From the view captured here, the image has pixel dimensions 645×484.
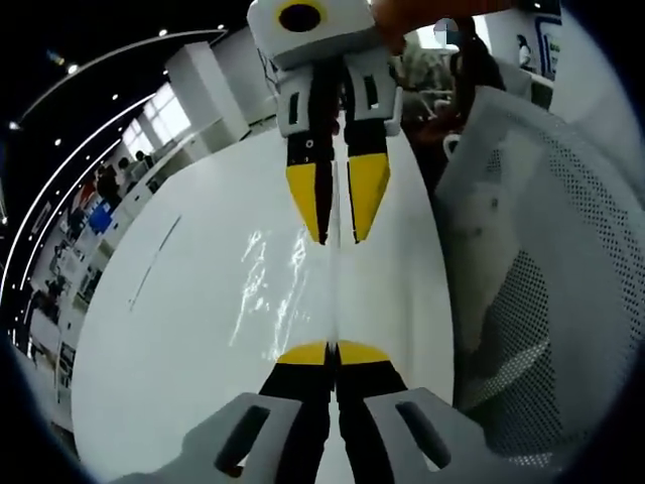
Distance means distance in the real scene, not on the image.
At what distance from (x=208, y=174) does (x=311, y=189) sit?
690mm

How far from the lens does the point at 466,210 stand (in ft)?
0.64

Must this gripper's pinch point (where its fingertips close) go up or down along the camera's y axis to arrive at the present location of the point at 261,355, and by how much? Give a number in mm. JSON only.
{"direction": "down", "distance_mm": 63}

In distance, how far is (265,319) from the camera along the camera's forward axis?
0.22 meters

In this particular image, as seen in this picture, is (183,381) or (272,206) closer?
(183,381)

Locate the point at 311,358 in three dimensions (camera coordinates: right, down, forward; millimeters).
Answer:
(-8, 52, 88)

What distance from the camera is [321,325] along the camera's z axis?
0.20m

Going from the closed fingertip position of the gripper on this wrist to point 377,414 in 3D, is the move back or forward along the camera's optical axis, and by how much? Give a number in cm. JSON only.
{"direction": "back", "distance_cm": 7.6}

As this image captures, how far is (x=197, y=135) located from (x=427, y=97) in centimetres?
261.6

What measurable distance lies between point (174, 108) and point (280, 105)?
432.8cm

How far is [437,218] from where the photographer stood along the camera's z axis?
0.26 meters

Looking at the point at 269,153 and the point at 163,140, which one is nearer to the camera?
the point at 269,153

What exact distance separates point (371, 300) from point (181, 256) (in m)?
0.38

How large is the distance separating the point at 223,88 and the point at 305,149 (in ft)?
11.87

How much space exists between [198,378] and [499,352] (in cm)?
31.2

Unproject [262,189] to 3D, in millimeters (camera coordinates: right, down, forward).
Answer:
(-137, -115, 409)

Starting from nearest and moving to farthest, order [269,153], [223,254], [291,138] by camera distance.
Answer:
[291,138] → [223,254] → [269,153]

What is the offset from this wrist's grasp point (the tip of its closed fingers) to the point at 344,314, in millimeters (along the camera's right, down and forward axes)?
(16, 16, 76)

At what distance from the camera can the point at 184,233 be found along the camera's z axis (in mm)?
415

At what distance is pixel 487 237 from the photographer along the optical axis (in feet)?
0.51

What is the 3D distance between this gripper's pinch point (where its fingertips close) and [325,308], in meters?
0.09

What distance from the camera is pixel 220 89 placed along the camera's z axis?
7.447 feet

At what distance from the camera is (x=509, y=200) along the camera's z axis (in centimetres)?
12.9

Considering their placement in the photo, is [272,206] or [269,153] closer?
[272,206]

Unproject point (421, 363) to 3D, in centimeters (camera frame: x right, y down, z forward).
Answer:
(7.7, 9.9, 14.8)

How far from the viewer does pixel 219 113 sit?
244.5 centimetres

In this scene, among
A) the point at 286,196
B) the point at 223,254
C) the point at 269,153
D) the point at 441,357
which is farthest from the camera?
the point at 269,153
